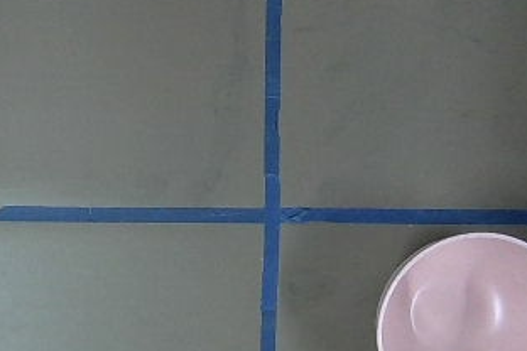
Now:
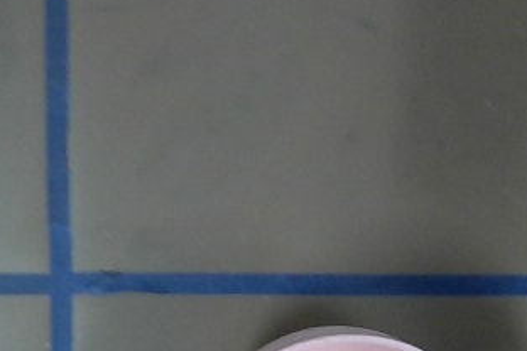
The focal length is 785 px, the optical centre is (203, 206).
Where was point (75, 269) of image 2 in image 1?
[282, 205]
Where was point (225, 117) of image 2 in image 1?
[384, 102]
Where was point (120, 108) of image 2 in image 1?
[314, 97]
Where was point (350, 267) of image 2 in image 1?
[467, 204]
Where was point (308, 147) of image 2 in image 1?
[438, 122]
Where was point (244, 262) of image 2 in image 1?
[395, 200]
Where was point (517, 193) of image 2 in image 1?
out of view
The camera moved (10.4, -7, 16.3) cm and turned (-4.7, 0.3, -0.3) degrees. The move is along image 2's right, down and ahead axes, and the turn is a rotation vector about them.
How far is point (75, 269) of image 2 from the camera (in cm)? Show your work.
Same point in image 1: (282, 205)
Lens distortion: small
With the camera's turn undone = (282, 205) rotated by (4.7, -0.3, 0.3) degrees = (278, 141)
Parallax in x = 278 - 75 = 203 px
Pixels from centre = 278 - 203 = 75 px
Depth = (focal length * move right - pixels from centre * move ahead) / parallax = (785 * 10.4 - 75 * 16.3) / 203 = (8164 - 1222.5) / 203 = 6941.5 / 203 = 34.2 cm
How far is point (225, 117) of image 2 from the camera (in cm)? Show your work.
Same point in image 1: (384, 102)
Lens distortion: small
With the camera's turn undone = (384, 102) rotated by (4.7, -0.3, 0.3) degrees = (383, 37)
Parallax in x = 383 - 225 = 158 px
Pixels from centre = 383 - 203 = 180 px
Depth = (focal length * move right - pixels from centre * move ahead) / parallax = (785 * 10.4 - 180 * 16.3) / 158 = (8164 - 2934) / 158 = 5230 / 158 = 33.1 cm
